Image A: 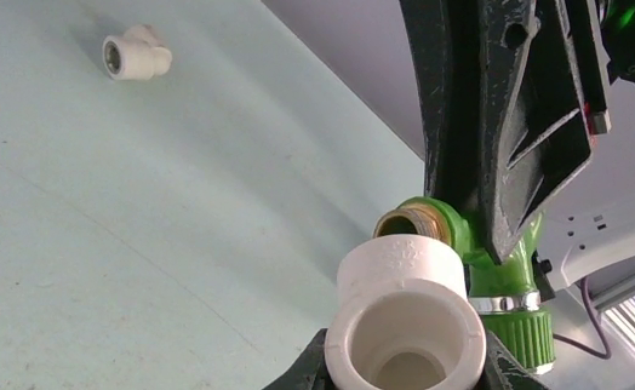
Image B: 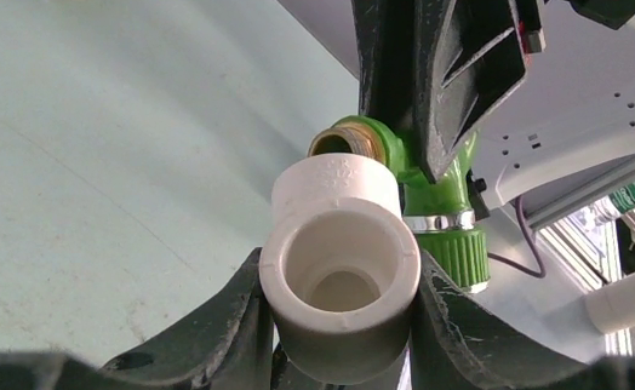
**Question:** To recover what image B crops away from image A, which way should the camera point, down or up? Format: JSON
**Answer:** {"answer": "up"}

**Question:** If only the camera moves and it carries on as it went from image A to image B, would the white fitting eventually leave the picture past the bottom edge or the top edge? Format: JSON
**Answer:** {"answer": "the top edge"}

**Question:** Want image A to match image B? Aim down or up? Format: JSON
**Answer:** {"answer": "down"}

